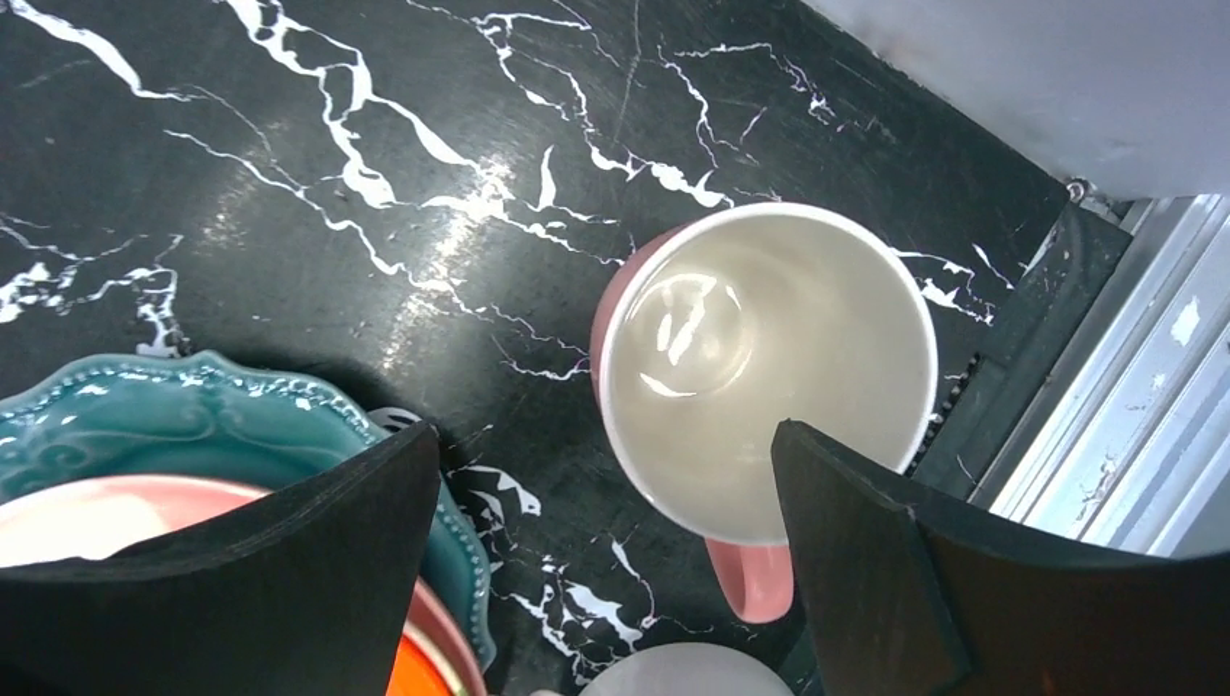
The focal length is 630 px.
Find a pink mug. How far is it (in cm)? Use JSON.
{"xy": [762, 363], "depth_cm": 23.0}
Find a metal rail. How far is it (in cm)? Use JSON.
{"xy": [1161, 392], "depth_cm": 27.4}
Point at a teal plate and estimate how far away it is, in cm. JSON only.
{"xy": [174, 421], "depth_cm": 21.6}
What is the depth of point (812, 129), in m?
0.243
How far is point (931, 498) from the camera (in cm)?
9.5
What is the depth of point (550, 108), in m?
0.232
